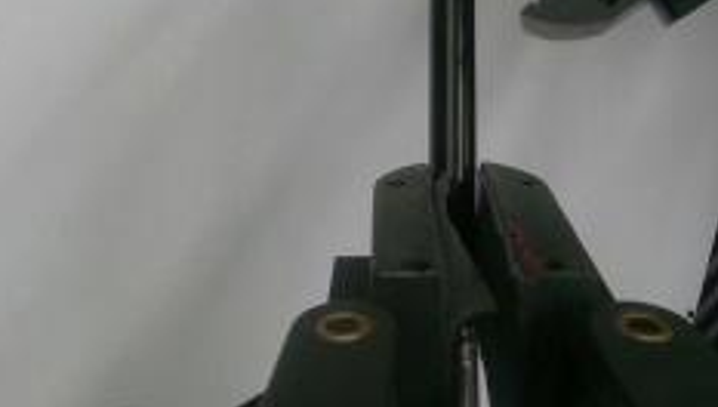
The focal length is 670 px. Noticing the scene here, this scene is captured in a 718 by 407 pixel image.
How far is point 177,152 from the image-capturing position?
0.193 meters

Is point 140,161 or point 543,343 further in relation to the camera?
point 140,161

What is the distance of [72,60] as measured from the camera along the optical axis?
0.196 m

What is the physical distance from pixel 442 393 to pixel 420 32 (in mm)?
163

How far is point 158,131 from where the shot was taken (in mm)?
194

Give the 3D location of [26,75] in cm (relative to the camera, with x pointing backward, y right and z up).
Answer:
(-19.2, -9.4, 3.6)

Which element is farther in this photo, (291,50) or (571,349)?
(291,50)

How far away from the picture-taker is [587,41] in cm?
23.2

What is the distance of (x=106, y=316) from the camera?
0.177 m

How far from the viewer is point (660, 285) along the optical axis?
20.8 cm

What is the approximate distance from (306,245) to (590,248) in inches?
3.49

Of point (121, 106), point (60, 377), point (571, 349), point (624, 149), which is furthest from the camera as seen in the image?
point (624, 149)

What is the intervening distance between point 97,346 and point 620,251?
6.11 inches

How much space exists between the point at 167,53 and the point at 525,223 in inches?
5.63

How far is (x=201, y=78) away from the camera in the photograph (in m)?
0.202

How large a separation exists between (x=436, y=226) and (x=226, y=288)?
0.338ft

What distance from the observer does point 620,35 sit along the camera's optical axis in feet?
0.774

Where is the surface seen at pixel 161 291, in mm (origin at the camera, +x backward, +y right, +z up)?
(-181, -52, -23)

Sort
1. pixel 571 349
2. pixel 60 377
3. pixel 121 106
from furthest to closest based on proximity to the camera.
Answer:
pixel 121 106, pixel 60 377, pixel 571 349

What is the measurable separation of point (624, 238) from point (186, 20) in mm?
153

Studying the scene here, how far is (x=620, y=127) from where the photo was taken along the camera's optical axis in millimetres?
223

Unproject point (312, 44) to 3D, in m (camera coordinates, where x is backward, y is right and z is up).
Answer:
(-0.212, -0.014, 0.050)
